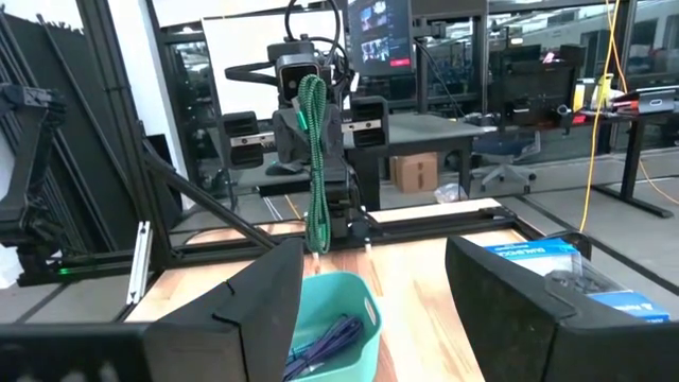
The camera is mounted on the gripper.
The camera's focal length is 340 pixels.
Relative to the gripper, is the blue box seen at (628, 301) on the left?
no

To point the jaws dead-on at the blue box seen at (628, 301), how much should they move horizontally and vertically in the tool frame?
11.8 in to the right / 7.5 in down

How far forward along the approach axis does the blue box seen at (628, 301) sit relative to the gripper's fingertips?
8.3 in

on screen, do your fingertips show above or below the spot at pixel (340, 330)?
above

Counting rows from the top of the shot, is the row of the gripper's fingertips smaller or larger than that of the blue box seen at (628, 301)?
smaller

